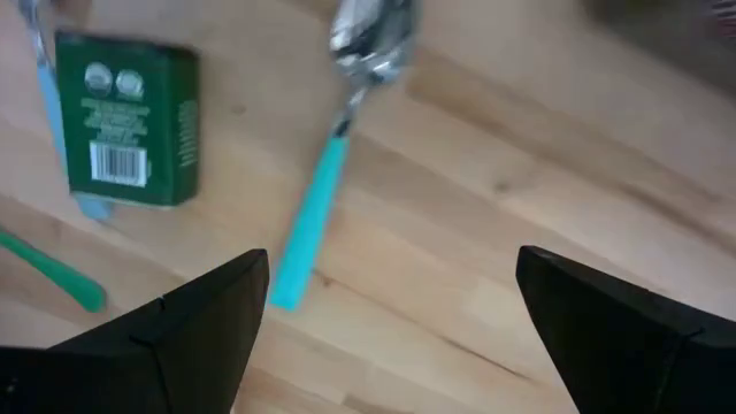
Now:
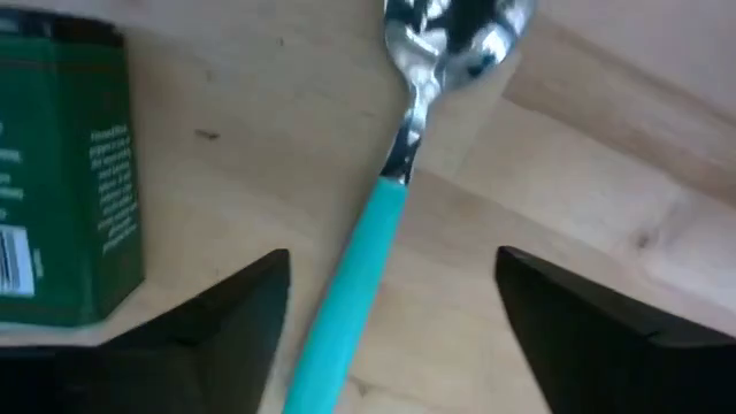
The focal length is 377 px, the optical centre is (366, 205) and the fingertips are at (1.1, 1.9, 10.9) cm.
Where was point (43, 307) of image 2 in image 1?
[148, 193]
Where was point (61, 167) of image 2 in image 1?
[166, 119]
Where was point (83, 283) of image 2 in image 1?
[169, 182]
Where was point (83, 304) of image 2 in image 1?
[168, 194]
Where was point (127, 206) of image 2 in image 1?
[192, 146]
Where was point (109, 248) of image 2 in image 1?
[182, 167]
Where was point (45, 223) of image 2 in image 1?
[156, 149]
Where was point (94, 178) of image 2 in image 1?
[180, 127]
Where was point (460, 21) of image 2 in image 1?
[377, 48]
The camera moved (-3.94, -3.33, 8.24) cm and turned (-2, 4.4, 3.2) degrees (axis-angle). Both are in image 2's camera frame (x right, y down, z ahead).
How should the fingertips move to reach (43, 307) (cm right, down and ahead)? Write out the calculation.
Same point in image 1: (148, 193)
Lens distortion: small
Corrected for the turn = (148, 193) rotated by (2, -4.4, -3.2) degrees = (106, 193)
Disparity in y = 193 - 307 = -114 px
Pixels from centre = 193 - 205 = -12 px
Depth = (focal length * move down - pixels from centre * move ahead) / disparity = (377 * (-3.33) - (-12) * 8.24) / (-114) = (-1255.41 - (-98.88)) / (-114) = -1156.53 / (-114) = 10.1 cm
Right of the camera ~ -8.8 cm
Down from the camera ~ 2.8 cm
From the fingertips = (right, down, depth) - fingertips = (-8.8, 2.8, 10.1) - (1.1, 1.9, 10.9) = (-9.9, 0.9, -0.8) cm
Would the fingertips close on that exact spot? no
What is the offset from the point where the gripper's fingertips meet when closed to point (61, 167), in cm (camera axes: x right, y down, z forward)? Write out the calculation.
Same point in image 1: (166, 119)
Lens distortion: small
Corrected for the turn = (166, 119) rotated by (2, -4.4, -3.2) degrees = (120, 114)
Disparity in x = 120 - 61 = 59 px
Pixels from centre = 120 - 366 = -246 px
Depth = (focal length * move right - pixels from centre * move ahead) / disparity = (377 * (-3.94) - (-246) * 8.24) / 59 = (-1485.38 - (-2027.04)) / 59 = 541.66 / 59 = 9.2 cm
Right of the camera = (x - centre x) * depth / focal length = (61 - 366) * 9.2 / 377 = -7.4 cm
Down from the camera = (y - centre y) * depth / focal length = (167 - 205) * 9.2 / 377 = -0.9 cm
From the fingertips = (right, down, depth) - fingertips = (-7.4, -0.9, 9.2) - (1.1, 1.9, 10.9) = (-8.5, -2.8, -1.7) cm
Would the fingertips close on that exact spot? no
